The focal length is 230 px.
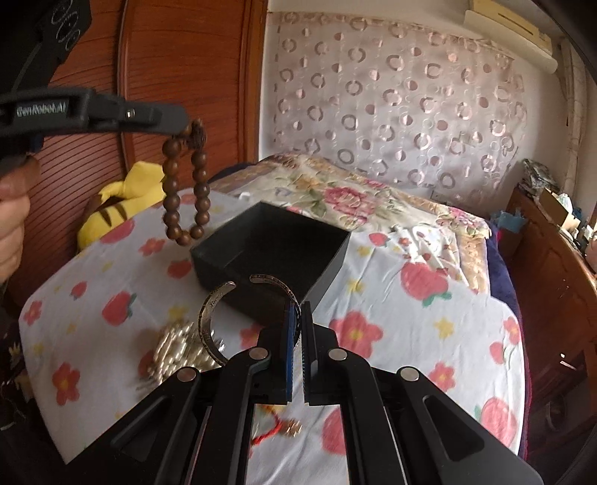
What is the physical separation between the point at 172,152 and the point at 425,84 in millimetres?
1985

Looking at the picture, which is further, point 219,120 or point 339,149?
point 339,149

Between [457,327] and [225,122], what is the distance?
1266 mm

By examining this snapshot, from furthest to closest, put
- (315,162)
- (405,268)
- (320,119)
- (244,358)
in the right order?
(320,119) > (315,162) > (405,268) > (244,358)

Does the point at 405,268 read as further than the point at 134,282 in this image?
Yes

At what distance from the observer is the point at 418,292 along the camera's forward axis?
265 millimetres

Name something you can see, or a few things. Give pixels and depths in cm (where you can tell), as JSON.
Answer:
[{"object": "open box", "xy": [276, 246], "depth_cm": 30.4}, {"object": "plush toy", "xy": [116, 202], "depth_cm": 56.7}, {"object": "cuff bangle", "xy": [224, 313]}, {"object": "bead bracelet", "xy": [187, 194]}, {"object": "bed", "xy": [429, 328], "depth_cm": 22.1}]

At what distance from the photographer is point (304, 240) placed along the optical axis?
285 millimetres

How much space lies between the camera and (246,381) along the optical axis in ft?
0.204

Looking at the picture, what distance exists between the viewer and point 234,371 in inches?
2.59

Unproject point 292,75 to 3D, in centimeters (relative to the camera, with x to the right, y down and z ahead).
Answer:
(-4.2, -159.9, 163.8)

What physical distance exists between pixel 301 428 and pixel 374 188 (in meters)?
1.233

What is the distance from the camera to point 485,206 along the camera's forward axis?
1477 mm

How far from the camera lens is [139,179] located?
54.6cm

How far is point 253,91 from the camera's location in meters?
1.729

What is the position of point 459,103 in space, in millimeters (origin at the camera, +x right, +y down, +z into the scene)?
(1262, -1153, 1172)

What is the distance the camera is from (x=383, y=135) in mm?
1650

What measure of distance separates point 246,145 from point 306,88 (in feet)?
3.243
